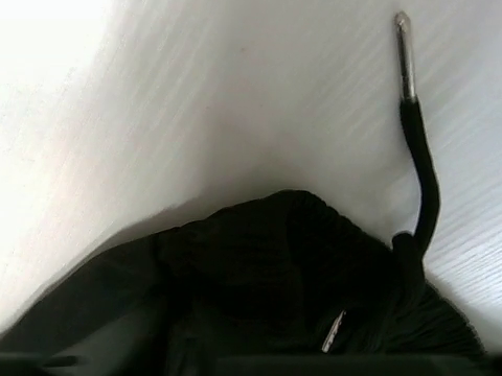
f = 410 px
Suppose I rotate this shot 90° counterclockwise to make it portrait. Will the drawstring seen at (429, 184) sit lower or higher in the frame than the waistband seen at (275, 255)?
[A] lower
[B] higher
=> [B]
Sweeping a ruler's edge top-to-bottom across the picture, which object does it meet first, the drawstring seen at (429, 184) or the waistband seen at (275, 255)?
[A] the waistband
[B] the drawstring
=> [B]
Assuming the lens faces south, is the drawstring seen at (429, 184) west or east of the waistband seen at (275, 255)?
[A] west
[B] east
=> [A]
